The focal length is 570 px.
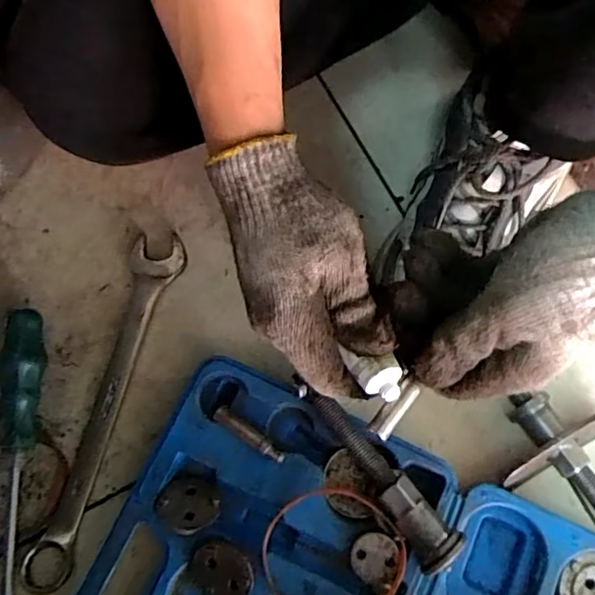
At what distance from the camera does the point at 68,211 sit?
18.24 inches

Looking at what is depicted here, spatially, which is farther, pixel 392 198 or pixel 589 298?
pixel 392 198

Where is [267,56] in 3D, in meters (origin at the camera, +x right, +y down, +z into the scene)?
(-0.016, -0.132, 0.307)

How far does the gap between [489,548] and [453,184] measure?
24.9cm

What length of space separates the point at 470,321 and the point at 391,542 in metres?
0.168

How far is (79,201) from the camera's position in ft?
1.527

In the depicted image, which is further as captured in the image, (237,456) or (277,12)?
(237,456)

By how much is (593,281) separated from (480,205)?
5.51 inches

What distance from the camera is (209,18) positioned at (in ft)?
0.948

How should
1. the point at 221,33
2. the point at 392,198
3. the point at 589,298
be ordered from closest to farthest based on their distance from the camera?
the point at 589,298 < the point at 221,33 < the point at 392,198

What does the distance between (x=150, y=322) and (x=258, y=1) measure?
24.1 cm

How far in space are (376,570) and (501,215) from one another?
0.245m

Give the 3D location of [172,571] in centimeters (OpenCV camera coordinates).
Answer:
(-7.9, 17.4, 37.0)

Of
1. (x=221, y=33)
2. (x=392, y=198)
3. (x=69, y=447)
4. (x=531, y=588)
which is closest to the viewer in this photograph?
(x=221, y=33)

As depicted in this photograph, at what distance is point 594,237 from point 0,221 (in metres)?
0.426

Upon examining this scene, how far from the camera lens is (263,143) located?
0.971 ft

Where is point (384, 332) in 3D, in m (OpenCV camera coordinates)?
(0.045, 0.018, 0.294)

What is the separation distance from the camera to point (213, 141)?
1.003 ft

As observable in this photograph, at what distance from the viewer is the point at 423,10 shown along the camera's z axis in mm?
499

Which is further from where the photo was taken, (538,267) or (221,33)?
(221,33)

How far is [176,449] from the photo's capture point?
1.272ft

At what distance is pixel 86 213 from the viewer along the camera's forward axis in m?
0.462

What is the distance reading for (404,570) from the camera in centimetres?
35.7
